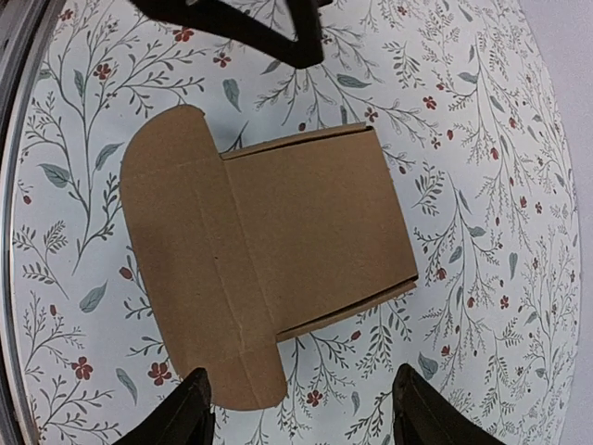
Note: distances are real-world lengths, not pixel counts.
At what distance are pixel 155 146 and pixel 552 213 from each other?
0.475 metres

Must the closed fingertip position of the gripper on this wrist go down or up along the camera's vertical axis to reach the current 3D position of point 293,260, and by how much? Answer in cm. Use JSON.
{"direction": "up", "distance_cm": 3.0}

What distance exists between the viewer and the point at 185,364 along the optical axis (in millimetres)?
151

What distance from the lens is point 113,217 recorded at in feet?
0.670

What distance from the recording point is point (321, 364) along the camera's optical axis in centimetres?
23.4

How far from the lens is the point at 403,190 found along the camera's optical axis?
272mm

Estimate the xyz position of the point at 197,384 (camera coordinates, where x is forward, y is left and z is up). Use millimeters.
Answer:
(82, 30, -48)

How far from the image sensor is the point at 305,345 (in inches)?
9.16

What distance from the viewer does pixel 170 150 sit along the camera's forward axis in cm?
16.2

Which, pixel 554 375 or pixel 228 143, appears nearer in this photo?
pixel 228 143

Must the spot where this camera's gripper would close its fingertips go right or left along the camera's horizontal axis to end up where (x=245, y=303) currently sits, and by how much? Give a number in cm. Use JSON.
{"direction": "left", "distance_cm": 3.0}

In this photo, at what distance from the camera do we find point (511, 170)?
323mm

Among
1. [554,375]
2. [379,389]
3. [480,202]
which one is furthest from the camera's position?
[554,375]

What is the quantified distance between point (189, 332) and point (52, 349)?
138mm

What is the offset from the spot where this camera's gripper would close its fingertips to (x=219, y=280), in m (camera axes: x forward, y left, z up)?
(0.069, 0.043, 0.021)

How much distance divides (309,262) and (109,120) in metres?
0.187

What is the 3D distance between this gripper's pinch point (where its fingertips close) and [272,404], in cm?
8.9

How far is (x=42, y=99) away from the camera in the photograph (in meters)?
0.192

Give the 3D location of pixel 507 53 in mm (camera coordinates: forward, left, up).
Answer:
(361, -319, 254)

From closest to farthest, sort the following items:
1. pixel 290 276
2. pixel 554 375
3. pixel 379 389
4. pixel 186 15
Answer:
pixel 186 15 < pixel 290 276 < pixel 379 389 < pixel 554 375

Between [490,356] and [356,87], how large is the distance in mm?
319

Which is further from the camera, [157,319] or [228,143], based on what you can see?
[228,143]

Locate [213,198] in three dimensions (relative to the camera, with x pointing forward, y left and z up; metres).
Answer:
(0.166, 0.045, 0.012)

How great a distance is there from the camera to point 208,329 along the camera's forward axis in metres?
0.157

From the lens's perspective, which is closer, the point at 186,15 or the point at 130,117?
the point at 186,15

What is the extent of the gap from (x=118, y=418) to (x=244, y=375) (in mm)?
132

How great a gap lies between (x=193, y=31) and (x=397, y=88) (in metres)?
0.201
